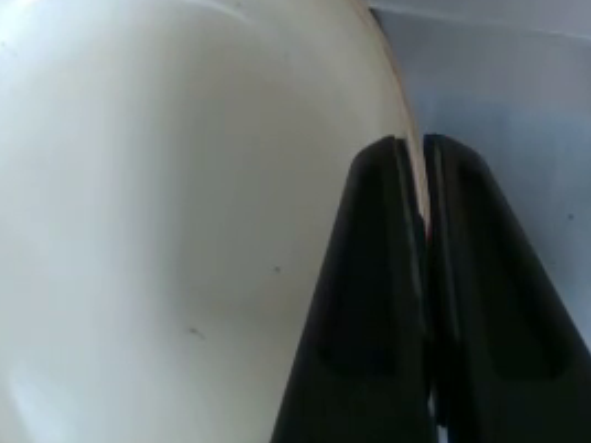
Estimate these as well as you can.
Q1. Guess how far the point at 570,14 is from the lens. No need to be exact.
A1. 51 centimetres.

Q2. Give the depth of the point at 104,274 relative to the camera. No need to be exact.
A2. 17 centimetres.

Q3. Tell me the distance from the viewpoint to the point at 124,170. No need to be exact.
A3. 17 centimetres.

Q4. What's the distance between the point at 54,402 and the point at 104,274? No need to be exact.
A4. 3 centimetres.

Q5. What distance separates the point at 54,402 from the camera? No need to be exact.
A5. 18 centimetres.

Q6. What's the camera's distance to the point at 27,135? No need to be exact.
A6. 18 centimetres.

